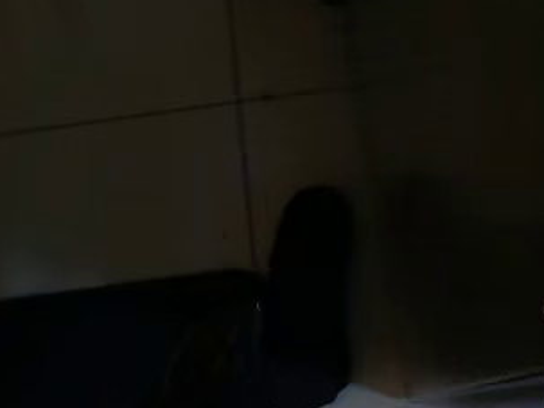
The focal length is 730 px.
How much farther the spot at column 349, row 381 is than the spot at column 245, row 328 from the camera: 0.585 m.
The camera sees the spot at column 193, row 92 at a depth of 0.797 m.
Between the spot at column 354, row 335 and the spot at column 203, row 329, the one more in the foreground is the spot at column 203, row 329.
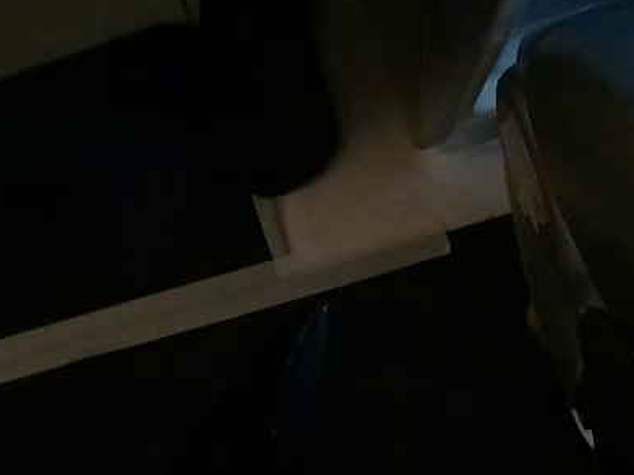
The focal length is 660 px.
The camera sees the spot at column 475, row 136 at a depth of 0.475 m.
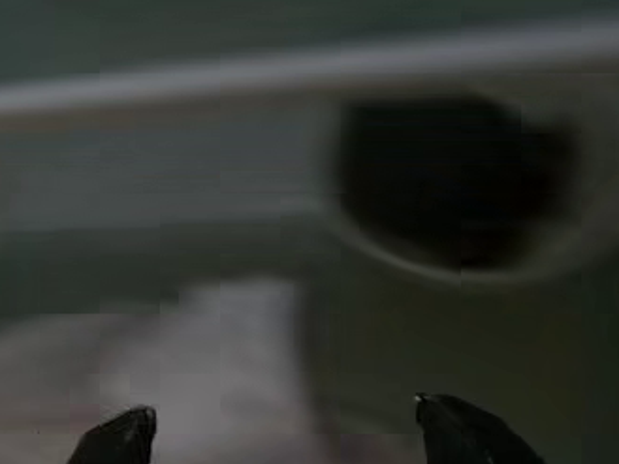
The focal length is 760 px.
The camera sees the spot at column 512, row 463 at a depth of 0.090 m.
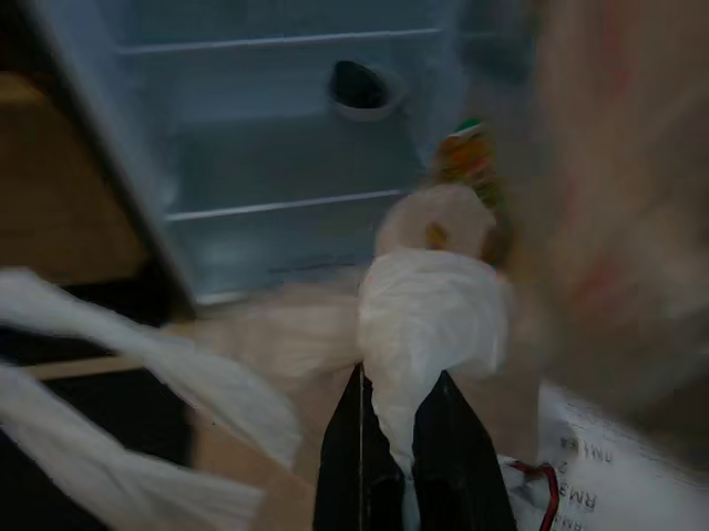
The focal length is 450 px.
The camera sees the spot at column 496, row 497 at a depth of 0.066 m.
